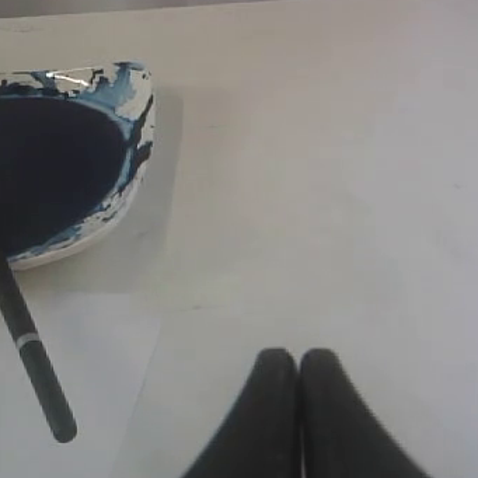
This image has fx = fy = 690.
Query: Sharing only one half of the picture, left or right, which half would mostly show the dish located at [139, 93]?
Result: Left
Query: If this photo were flipped left to right, which half would the part of the dish located at [139, 93] appear in, left or right?
Result: Right
Query: Would cropping away the right half of this picture keep the brush located at [6, 292] in view?
Result: Yes
